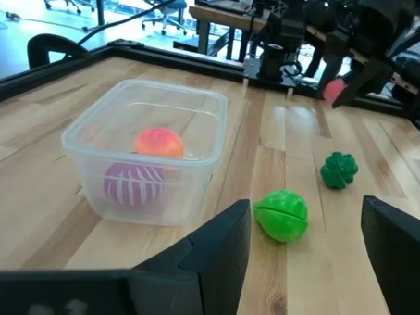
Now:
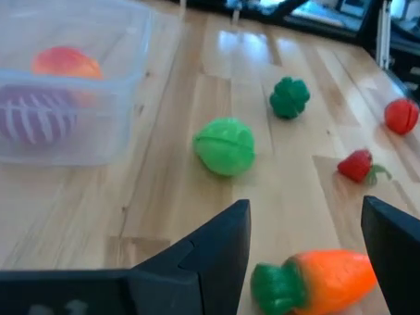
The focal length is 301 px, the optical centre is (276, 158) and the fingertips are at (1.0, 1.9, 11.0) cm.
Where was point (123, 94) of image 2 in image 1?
[205, 171]
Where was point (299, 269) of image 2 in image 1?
out of view
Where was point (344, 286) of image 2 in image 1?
out of view
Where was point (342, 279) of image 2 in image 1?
out of view
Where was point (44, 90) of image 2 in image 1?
[145, 165]
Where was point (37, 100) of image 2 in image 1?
[140, 173]
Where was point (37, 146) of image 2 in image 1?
[134, 208]
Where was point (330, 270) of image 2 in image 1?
out of view
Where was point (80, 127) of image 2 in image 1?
[165, 194]
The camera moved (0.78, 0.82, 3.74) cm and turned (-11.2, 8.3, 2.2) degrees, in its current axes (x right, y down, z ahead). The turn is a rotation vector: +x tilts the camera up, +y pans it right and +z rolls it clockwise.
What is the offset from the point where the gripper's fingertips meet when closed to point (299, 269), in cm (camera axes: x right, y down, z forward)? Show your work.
Same point in image 1: out of view, so can't triangulate
Estimated depth ≈ 18.3 cm
Right of the camera = (x − centre x) × depth / focal length = (299 − 276) × 18.3 / 301 = 1.4 cm
Down from the camera = (y − centre y) × depth / focal length = (269 − 158) × 18.3 / 301 = 6.7 cm
Offset = (right, down, depth) − fingertips = (1.4, 6.7, 18.3) − (1.0, 1.9, 11.0) = (0.4, 4.8, 7.3) cm
Would the fingertips close on that exact spot? no
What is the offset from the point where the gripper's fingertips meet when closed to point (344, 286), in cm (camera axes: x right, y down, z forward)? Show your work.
Same point in image 1: out of view, so can't triangulate
Estimated depth ≈ 18.2 cm
Right of the camera = (x − centre x) × depth / focal length = (344 − 276) × 18.2 / 301 = 4.1 cm
Down from the camera = (y − centre y) × depth / focal length = (286 − 158) × 18.2 / 301 = 7.7 cm
Offset = (right, down, depth) − fingertips = (4.1, 7.7, 18.2) − (1.0, 1.9, 11.0) = (3.1, 5.8, 7.2) cm
Would the fingertips close on that exact spot? no
